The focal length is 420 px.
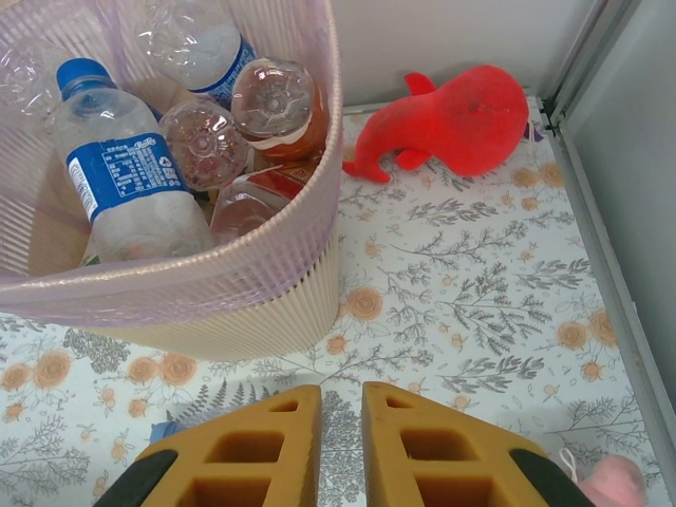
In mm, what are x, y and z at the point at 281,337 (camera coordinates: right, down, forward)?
(-51, 75, 366)

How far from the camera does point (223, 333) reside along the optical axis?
12.33 inches

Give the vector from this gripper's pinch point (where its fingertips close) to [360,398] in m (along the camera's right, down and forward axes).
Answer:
(0.022, 0.116, 0.333)

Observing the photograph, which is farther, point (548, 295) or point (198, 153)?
point (548, 295)

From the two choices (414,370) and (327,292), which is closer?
(327,292)

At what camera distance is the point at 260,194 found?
0.765ft

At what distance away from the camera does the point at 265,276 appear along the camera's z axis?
217 mm

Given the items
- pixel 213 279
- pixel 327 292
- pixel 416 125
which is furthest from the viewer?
pixel 416 125

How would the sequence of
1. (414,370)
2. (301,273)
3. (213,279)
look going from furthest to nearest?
(414,370), (301,273), (213,279)

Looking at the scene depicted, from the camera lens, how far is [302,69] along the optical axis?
0.26 m

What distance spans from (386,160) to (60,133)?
38.6 cm

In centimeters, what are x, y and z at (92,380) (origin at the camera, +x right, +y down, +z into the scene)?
(-27.3, 14.2, 45.6)

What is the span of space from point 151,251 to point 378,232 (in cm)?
32.3

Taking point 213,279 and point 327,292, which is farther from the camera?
point 327,292

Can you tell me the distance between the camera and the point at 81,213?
0.36 meters

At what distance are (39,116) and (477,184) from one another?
44.7cm

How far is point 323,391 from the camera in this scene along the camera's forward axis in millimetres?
433

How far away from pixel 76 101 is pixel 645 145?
21.37 inches

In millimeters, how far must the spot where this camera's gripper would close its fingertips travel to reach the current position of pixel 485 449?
38

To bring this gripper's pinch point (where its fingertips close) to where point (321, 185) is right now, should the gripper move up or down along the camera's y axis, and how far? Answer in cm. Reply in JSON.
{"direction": "up", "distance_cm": 6.5}

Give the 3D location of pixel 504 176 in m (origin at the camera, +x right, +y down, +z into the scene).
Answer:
(0.208, -0.095, 0.521)

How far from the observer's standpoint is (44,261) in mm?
308

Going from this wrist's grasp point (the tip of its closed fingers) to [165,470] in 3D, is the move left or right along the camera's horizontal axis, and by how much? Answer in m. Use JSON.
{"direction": "left", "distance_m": 0.025}

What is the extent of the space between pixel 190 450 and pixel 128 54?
0.37m

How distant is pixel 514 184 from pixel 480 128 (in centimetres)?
10.0

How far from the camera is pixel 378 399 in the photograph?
8.1cm

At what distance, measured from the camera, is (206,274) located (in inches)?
7.18
